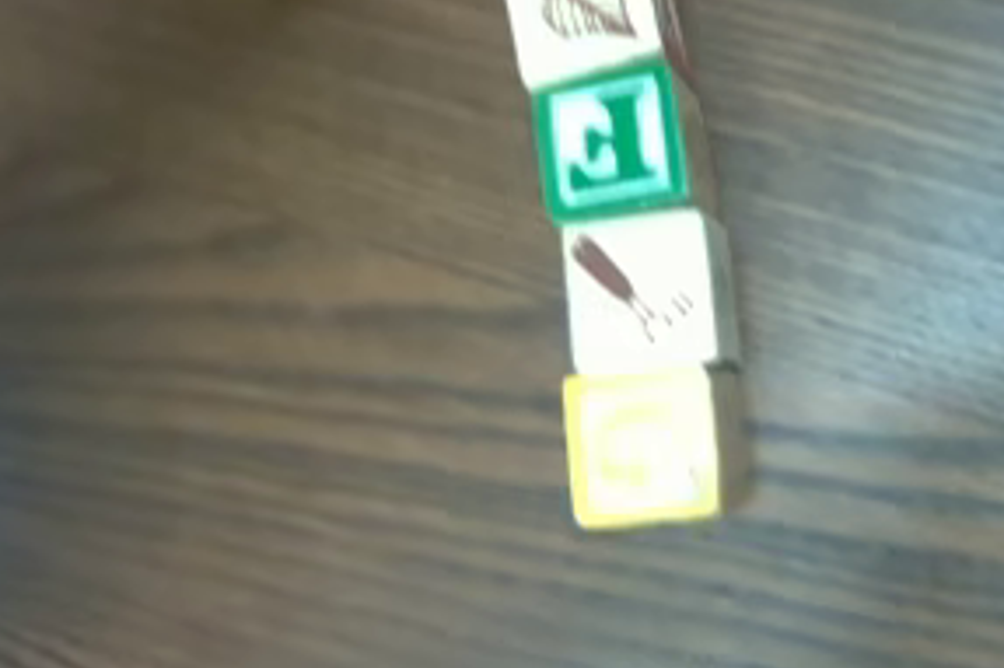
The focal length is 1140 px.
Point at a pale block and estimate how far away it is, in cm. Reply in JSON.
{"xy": [645, 260], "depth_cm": 22.5}
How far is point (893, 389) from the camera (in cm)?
24.1
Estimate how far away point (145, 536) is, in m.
0.285
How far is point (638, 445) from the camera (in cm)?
22.2
